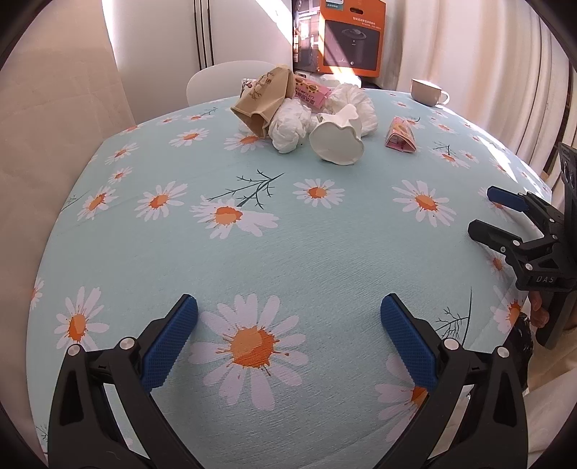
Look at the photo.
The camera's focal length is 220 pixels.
Could you estimate how far point (423,294) is from the camera?
0.12 m.
am i right that point (436,272) is further from camera than point (452,153)
Nope.
distance from point (273,83) to point (443,329)?
0.27 m.
what is distance of point (273,83) to the camera
0.21 m.
